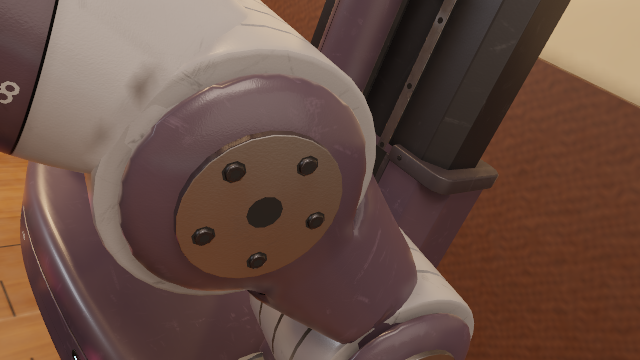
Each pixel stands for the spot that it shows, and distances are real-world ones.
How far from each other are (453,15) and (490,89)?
0.068 metres

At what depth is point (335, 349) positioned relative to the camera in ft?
0.782

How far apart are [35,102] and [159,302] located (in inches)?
12.03

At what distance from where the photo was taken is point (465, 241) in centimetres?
154.0

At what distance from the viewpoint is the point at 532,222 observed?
1.395 metres

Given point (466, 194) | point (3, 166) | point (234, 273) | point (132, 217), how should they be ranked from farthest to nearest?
point (3, 166) → point (466, 194) → point (234, 273) → point (132, 217)

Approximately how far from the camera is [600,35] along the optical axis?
1296 mm

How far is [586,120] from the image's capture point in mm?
1284

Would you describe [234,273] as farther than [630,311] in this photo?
No

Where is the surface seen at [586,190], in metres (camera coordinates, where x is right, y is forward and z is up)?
(0.671, 1.294, -0.026)

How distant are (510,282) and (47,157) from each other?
1477 mm

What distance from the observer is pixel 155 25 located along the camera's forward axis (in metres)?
0.128

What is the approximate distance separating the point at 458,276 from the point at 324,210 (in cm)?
148.6

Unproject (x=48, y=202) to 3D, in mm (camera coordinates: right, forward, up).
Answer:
(-239, 451, -20)

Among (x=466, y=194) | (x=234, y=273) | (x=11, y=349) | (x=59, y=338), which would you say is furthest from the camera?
(x=11, y=349)

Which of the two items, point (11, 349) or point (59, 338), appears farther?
point (11, 349)

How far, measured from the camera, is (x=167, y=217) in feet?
0.477

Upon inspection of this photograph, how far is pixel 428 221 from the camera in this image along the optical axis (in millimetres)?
470

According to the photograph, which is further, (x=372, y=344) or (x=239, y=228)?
(x=372, y=344)

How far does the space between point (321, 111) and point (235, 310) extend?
307 millimetres

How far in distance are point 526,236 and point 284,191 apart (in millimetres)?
1388

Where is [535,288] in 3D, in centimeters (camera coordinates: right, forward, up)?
(58.7, 139.9, -29.5)

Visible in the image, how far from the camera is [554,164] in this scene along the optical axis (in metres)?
1.345
